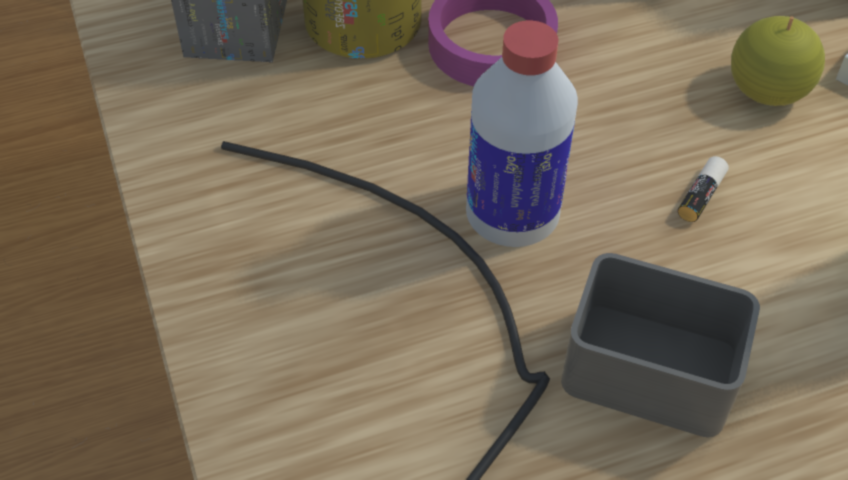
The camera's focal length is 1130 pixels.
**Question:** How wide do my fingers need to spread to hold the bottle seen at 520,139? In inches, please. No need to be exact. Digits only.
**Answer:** 2

